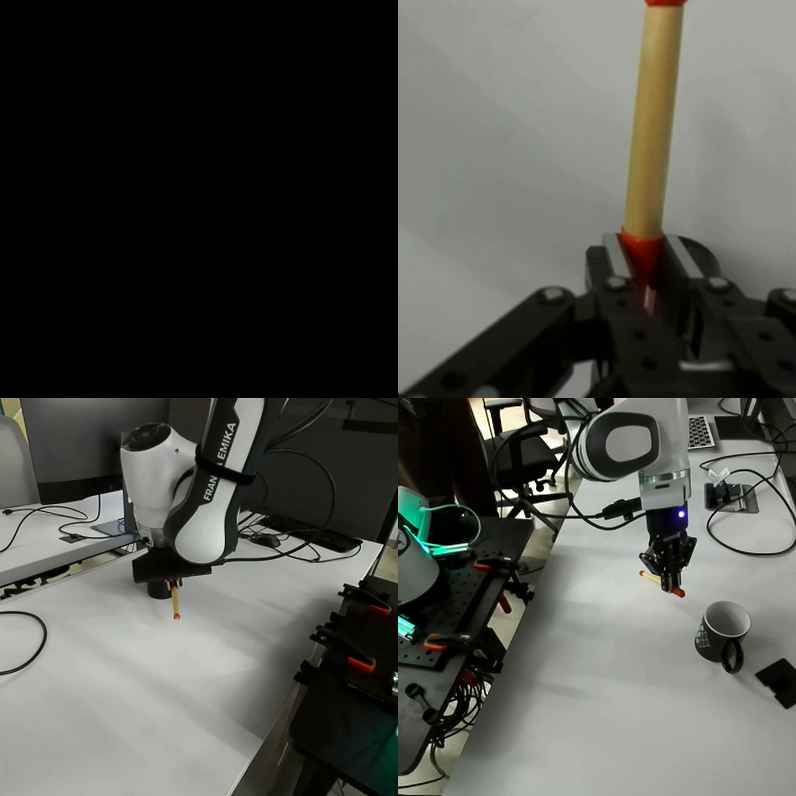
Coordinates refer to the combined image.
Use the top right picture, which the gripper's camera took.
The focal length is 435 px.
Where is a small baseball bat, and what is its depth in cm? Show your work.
Pixel: (653, 124)
Edges: (629, 152), (668, 156)
Apparent span = √((668 - 629)² + (156 - 152)²) = 39 px
Real span ≈ 1.3 cm
Depth = focal length × real span / apparent span = 435 × 1.3 / 39 = 14.5 cm
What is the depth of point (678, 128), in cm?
22.5
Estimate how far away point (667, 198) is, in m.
0.258
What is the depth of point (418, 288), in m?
0.361
